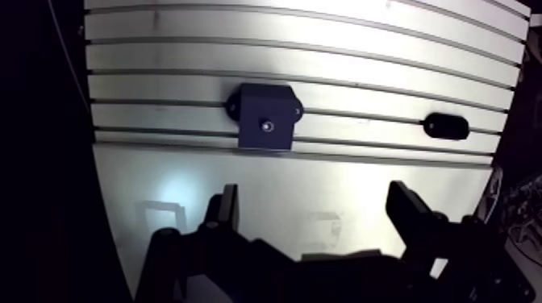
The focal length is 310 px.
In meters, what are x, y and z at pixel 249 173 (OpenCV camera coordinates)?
(-0.016, 0.031, 0.516)

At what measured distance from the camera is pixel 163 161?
500 millimetres

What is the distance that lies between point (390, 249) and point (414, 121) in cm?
29.1

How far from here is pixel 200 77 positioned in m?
0.449

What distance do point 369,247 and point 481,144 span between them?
322 mm

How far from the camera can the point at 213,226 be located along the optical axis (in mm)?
122

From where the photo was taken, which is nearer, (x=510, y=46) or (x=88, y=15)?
(x=88, y=15)

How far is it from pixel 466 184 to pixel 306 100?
0.395m

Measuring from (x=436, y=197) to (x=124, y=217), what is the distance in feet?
2.055

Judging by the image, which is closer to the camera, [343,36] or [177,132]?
[343,36]

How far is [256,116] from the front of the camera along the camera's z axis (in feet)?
1.337

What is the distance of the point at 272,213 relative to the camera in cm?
55.6

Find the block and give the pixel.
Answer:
[267,118]

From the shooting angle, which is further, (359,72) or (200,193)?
(200,193)

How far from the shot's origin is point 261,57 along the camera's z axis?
0.437 m

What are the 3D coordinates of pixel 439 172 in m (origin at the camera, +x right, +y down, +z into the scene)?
(0.349, 0.033, 0.525)

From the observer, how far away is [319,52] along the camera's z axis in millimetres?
435

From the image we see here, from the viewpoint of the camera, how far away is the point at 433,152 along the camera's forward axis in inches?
20.47

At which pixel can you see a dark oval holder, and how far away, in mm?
[446,126], 472 mm
